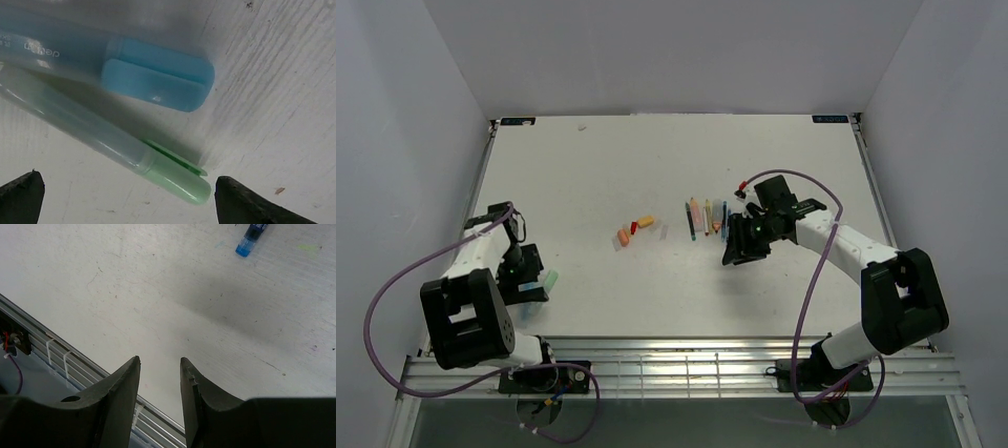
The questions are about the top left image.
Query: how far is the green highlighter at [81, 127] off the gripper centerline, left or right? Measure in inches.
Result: left by 0.7 inches
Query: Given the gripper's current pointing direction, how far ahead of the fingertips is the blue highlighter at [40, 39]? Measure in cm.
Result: 1.9 centimeters
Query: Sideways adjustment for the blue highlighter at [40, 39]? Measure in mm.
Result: left by 29 millimeters
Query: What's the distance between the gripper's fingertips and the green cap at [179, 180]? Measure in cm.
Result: 3.2 centimeters
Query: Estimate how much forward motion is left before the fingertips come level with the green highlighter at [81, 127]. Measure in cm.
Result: 0.7 centimeters
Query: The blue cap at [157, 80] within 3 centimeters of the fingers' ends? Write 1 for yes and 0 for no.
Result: 0
